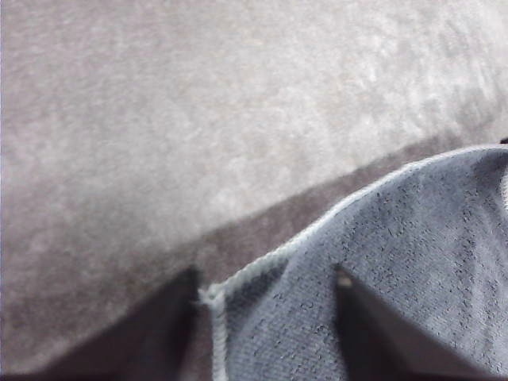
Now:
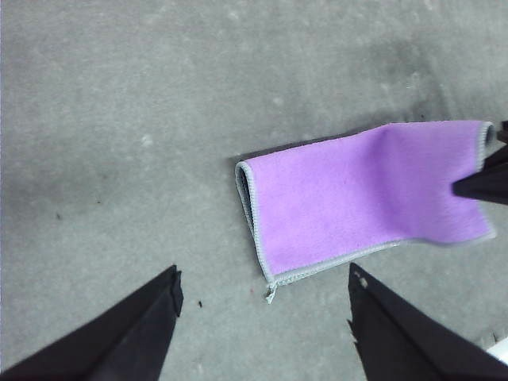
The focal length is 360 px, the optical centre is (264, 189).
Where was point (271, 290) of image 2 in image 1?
out of view
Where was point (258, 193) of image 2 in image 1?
out of view
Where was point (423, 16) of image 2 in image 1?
[482, 107]
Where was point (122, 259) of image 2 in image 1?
out of view
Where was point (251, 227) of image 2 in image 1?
out of view
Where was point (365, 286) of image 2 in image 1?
on the gripper
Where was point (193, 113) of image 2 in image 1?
out of view
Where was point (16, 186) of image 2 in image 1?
out of view
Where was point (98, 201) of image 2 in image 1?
out of view
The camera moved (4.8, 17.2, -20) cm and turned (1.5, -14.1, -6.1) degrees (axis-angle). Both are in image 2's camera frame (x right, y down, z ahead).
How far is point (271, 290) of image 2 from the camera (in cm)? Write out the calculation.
In image 1: out of view, so can't triangulate
Estimated depth ≈ 31.2 cm
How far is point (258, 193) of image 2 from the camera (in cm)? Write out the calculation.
In image 1: out of view, so can't triangulate
Estimated depth ≈ 29.8 cm
